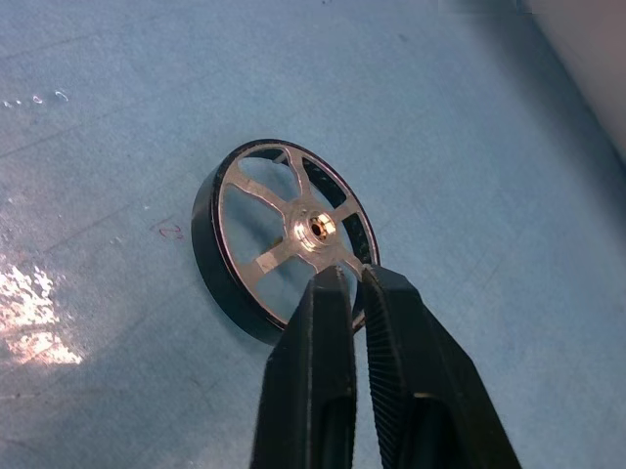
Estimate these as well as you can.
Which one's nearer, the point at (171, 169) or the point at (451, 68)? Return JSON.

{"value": "point at (171, 169)"}

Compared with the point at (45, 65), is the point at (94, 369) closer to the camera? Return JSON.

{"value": true}

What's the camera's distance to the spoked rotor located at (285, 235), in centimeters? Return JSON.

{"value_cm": 14.1}

